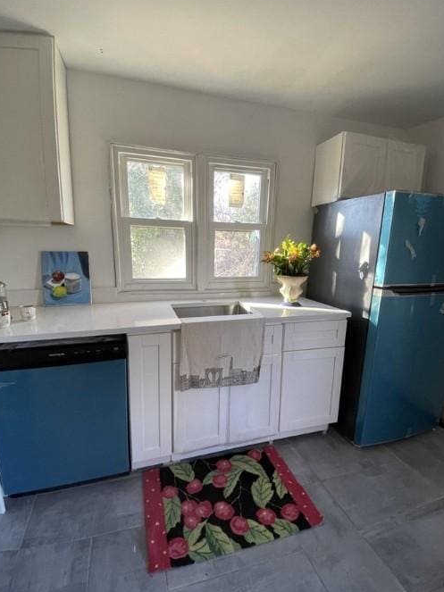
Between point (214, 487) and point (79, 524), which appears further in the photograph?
point (214, 487)

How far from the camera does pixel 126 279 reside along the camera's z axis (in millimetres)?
2108

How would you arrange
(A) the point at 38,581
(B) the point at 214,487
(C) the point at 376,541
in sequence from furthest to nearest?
(B) the point at 214,487
(C) the point at 376,541
(A) the point at 38,581

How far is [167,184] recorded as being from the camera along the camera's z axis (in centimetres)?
213

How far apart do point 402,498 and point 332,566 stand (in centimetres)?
65

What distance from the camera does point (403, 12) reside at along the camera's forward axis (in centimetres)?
131

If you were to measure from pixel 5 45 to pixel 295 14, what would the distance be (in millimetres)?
1484

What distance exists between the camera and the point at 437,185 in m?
2.40

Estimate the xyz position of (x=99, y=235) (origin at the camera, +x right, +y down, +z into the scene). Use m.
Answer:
(-0.89, -0.44, 2.01)

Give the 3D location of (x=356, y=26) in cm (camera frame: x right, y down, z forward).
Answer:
(65, -131, 139)

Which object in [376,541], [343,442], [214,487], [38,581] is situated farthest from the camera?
[343,442]

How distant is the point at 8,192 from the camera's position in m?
1.58

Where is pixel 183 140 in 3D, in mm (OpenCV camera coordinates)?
(-289, -1154, 2093)

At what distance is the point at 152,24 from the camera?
1.40 metres

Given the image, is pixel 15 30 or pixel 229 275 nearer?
pixel 15 30

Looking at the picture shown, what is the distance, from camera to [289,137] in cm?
234

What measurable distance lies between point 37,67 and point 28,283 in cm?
126

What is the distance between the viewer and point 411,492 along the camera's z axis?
164cm

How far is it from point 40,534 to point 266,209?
2.50 m

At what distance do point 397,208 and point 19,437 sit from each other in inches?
96.3

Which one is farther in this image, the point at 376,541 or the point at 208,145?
the point at 208,145

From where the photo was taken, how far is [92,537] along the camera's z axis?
1.31 meters

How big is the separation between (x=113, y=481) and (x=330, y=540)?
3.97 ft
